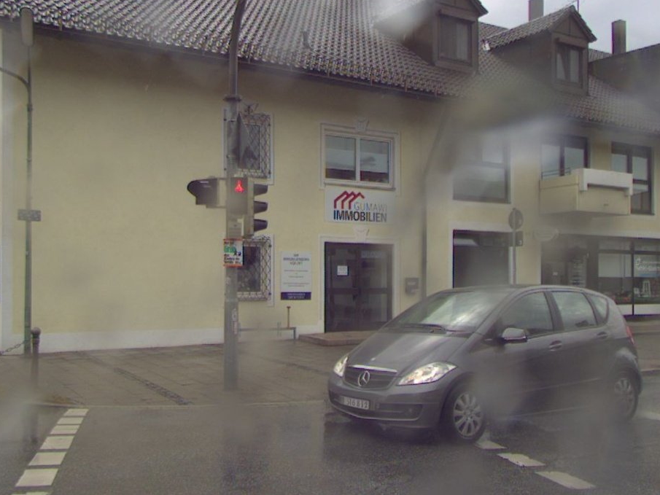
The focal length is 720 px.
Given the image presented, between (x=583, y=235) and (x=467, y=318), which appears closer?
(x=467, y=318)

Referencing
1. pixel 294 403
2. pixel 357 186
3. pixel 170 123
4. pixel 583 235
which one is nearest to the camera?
pixel 170 123

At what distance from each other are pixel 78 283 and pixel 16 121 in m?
3.27

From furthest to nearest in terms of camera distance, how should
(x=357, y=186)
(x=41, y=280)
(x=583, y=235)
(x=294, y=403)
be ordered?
(x=583, y=235)
(x=357, y=186)
(x=294, y=403)
(x=41, y=280)

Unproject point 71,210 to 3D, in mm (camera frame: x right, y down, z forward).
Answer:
(-5227, -735, 14092)

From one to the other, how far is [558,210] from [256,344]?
11.2 m

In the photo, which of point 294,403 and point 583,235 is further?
point 583,235

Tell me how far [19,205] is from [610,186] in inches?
652

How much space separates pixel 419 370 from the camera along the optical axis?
777 centimetres

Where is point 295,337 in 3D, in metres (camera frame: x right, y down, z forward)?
(-0.82, 2.00, 16.58)

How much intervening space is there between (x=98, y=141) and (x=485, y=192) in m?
11.2

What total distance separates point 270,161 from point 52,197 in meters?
5.15

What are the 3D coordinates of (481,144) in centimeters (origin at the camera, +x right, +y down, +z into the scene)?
(425, -279, 2109)

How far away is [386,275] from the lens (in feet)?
61.7

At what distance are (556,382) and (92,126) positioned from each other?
1040 cm

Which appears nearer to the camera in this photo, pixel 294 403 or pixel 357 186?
pixel 294 403

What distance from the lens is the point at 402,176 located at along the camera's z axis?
19.1 metres

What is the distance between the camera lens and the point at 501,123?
21.3 m

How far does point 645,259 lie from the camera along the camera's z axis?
25.2 m

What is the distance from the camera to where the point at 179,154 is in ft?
50.8

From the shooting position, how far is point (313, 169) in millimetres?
17498

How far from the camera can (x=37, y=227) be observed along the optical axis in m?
13.7

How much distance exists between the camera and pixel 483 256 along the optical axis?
20734 mm
